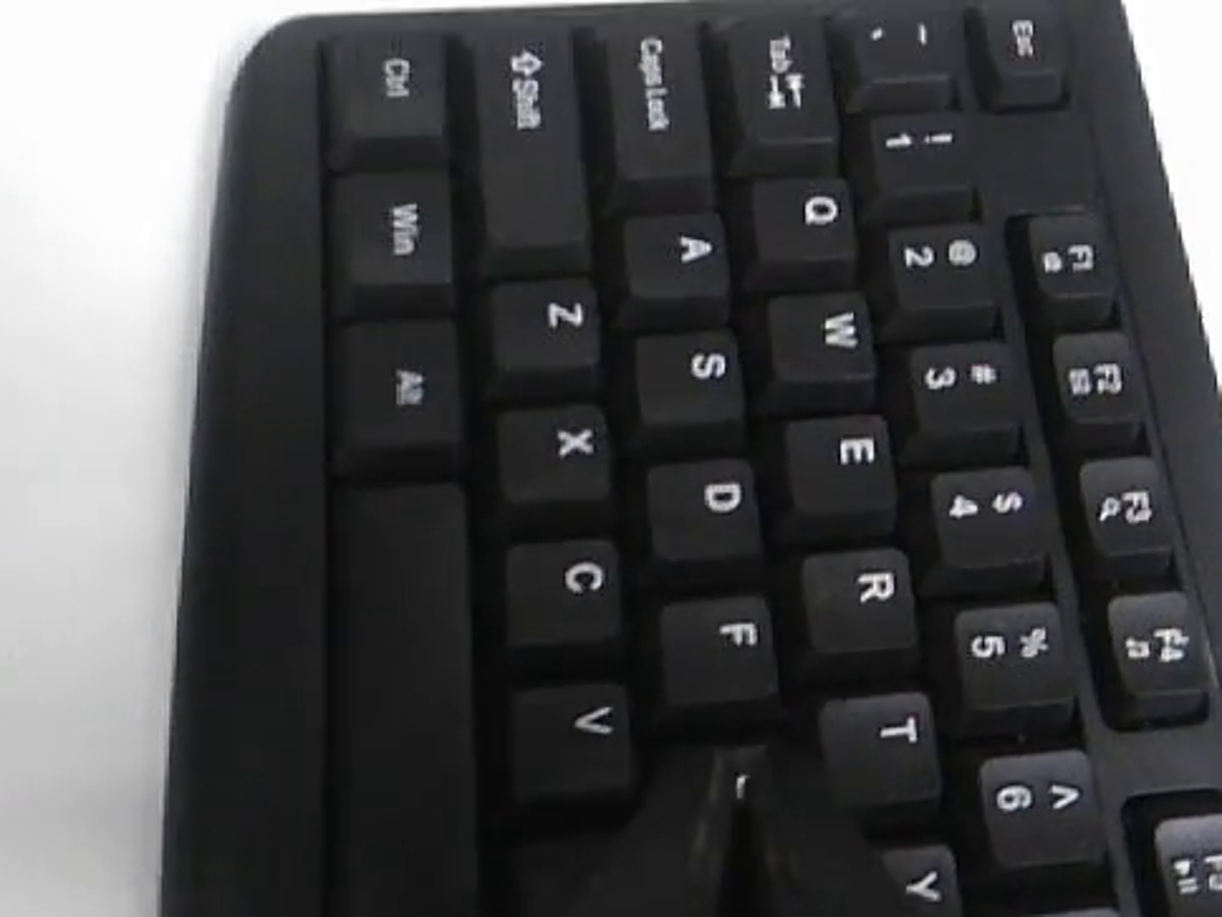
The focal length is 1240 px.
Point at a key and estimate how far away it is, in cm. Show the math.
Location: (390, 221)
Edge pixels: (332, 248), (453, 244)
Apparent span = sqrt((453 - 332)^2 + (248 - 244)^2) = 121 px
True span: about 1.7 cm
Distance from the camera = focal length * true span / apparent span = 1240 * 1.7 / 121 = 17.4 cm
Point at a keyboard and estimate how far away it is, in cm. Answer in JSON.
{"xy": [715, 377], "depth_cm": 17.0}
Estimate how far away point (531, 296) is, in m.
0.17
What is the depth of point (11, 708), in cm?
16.6
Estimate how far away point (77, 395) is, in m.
0.18
